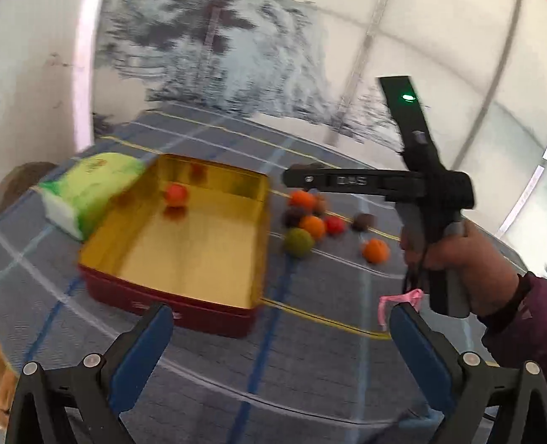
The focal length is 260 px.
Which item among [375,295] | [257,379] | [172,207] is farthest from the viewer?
[172,207]

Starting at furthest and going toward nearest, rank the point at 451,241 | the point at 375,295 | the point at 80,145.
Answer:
the point at 80,145 → the point at 375,295 → the point at 451,241

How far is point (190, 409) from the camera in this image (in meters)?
0.161

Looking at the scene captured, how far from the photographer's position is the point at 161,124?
0.577 m

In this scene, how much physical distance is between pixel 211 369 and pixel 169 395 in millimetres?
45

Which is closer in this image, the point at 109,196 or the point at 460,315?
the point at 460,315

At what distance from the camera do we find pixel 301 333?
0.248 meters

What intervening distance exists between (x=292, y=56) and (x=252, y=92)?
0.181 metres

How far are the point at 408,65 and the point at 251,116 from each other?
57.6 centimetres

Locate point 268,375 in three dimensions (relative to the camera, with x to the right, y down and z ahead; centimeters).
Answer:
(-0.6, 13.8, 20.4)

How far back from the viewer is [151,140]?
0.497 m

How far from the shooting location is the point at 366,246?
1.195ft

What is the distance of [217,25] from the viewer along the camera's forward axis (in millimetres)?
638

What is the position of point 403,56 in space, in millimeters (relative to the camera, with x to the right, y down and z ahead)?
(423, -553, 648)

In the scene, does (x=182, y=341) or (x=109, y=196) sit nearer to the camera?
(x=182, y=341)

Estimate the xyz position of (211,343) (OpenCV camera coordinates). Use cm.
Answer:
(-5.8, 11.1, 21.5)

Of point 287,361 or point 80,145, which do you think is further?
point 80,145

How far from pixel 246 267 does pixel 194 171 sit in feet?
0.590

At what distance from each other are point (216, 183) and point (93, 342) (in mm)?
287

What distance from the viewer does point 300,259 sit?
0.335 meters

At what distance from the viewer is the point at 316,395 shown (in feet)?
0.645

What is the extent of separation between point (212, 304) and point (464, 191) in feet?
0.708

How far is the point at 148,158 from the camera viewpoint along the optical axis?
43.9cm
